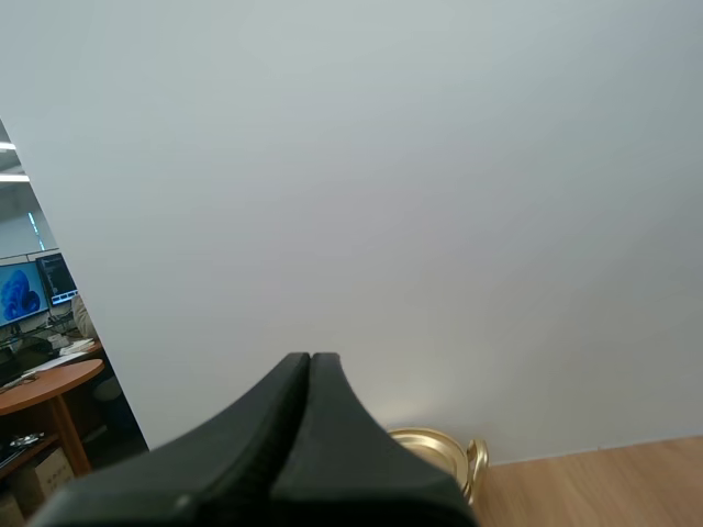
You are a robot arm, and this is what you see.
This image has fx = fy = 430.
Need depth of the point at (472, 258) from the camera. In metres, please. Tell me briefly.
Looks like 0.486 meters.

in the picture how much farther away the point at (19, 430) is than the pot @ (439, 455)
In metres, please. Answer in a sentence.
My estimate is 1.302 meters.

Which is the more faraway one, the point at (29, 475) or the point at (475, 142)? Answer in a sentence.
The point at (29, 475) is farther.

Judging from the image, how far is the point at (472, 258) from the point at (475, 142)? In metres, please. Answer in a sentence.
It comes to 0.128 meters.

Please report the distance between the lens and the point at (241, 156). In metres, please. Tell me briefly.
Somewhere near 0.498 meters.

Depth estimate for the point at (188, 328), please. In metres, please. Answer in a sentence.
It's roughly 0.560 meters from the lens.

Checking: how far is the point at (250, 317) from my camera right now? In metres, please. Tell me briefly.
Roughly 0.543 meters.

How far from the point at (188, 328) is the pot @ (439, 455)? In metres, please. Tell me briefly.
roughly 0.350 meters

